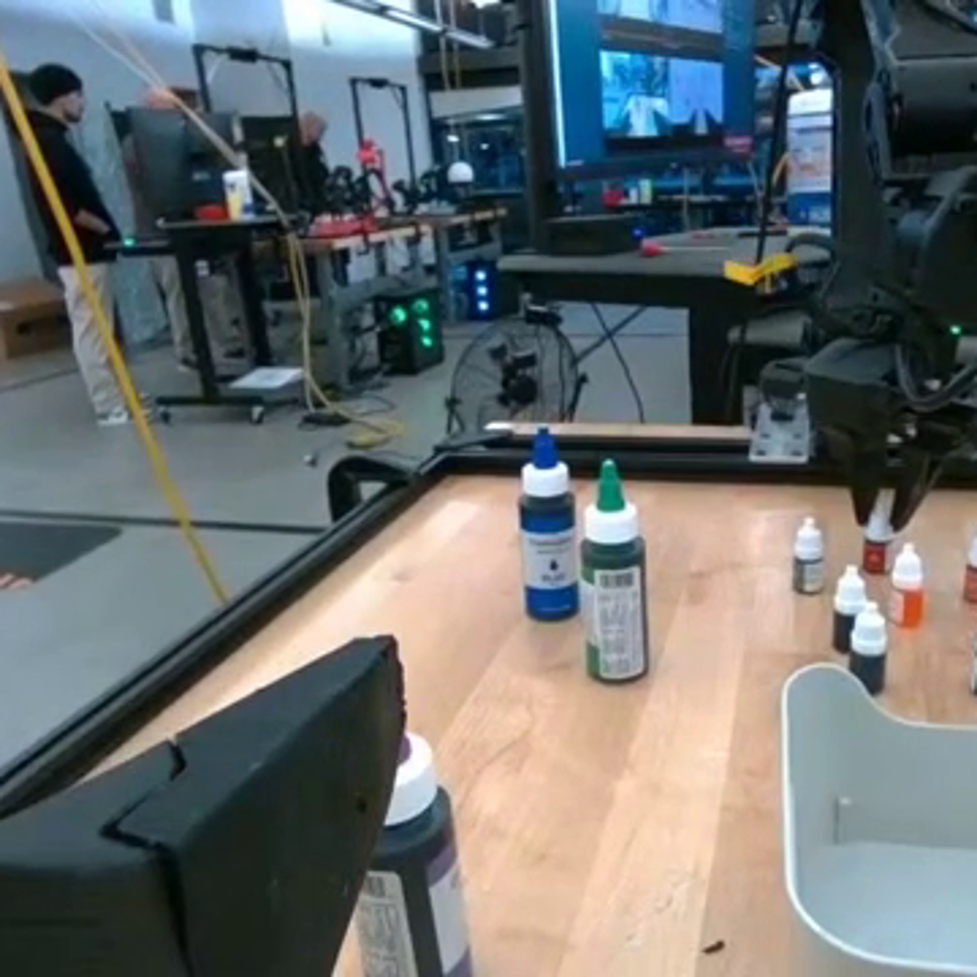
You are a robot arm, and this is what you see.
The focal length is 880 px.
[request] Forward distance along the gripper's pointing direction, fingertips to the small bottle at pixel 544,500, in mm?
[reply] 370
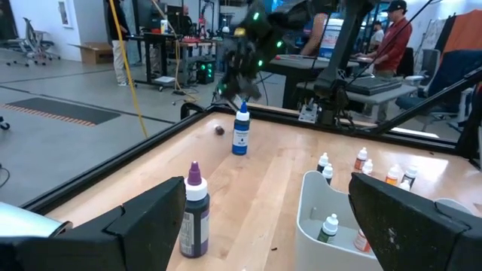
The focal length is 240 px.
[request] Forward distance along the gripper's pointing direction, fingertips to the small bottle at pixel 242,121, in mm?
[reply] 378
